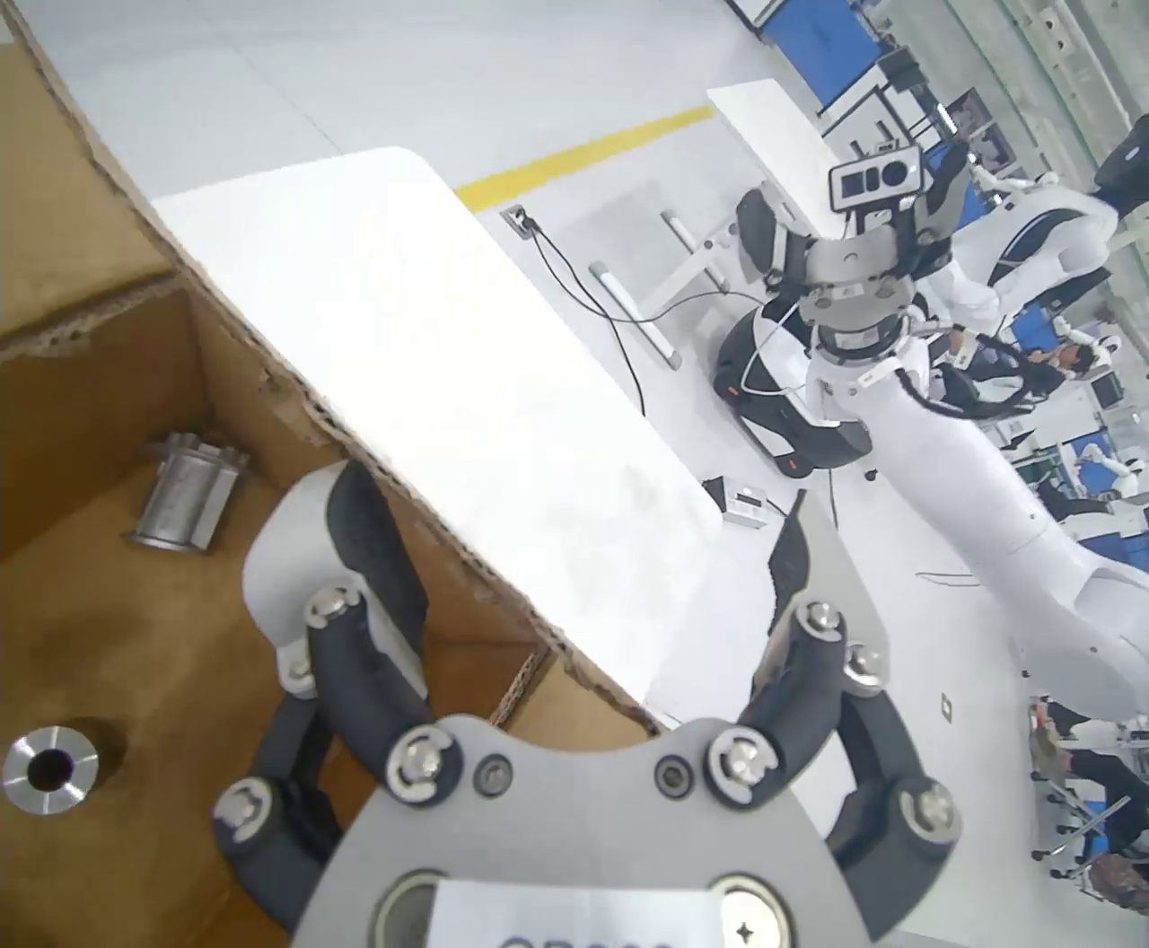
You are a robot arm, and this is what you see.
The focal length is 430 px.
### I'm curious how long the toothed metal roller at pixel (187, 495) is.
Approx. 61 mm.

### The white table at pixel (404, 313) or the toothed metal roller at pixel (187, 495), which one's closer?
The toothed metal roller.

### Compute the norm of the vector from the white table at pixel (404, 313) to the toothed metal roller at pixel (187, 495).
Approx. 239 mm.

